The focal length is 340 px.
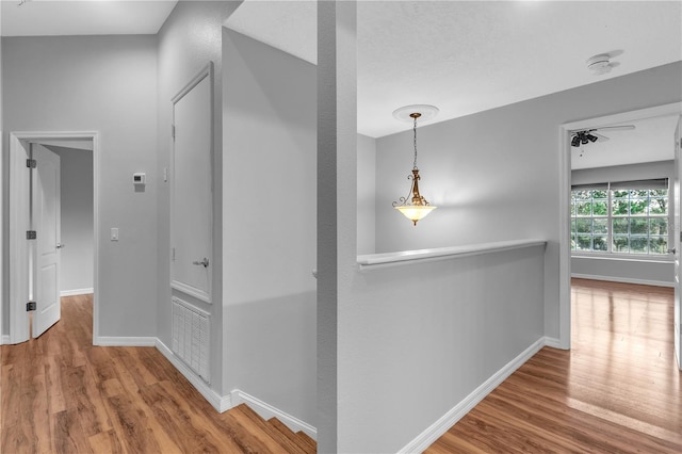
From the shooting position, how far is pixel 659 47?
8.21 feet

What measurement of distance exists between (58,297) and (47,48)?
2604 millimetres

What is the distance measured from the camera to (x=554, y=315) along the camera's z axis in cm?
328

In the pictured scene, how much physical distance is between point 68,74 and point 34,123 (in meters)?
0.56

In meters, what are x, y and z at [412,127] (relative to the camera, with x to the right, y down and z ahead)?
(0.95, -1.31, 4.48)

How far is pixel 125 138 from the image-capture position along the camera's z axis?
3221mm

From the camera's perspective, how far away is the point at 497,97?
347 cm

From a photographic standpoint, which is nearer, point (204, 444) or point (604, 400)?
point (204, 444)

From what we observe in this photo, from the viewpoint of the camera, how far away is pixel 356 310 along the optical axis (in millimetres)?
1391

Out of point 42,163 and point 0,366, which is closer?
point 0,366

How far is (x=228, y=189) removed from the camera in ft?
7.16

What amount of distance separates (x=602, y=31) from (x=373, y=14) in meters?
1.58

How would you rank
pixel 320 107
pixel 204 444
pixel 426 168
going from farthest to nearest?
pixel 426 168, pixel 204 444, pixel 320 107

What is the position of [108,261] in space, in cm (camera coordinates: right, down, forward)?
(-219, 33, 320)

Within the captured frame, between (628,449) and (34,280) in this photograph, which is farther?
(34,280)

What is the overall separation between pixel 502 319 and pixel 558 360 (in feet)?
3.05

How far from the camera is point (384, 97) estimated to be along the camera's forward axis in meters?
3.52

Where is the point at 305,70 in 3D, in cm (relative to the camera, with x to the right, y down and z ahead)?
(-29, -126, 275)

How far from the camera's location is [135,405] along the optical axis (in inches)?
83.1

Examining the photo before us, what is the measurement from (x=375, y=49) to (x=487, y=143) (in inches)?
74.9

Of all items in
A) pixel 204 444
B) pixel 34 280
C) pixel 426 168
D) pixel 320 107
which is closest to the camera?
pixel 320 107

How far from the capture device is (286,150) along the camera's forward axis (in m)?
2.53

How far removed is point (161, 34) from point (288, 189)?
2.02 meters
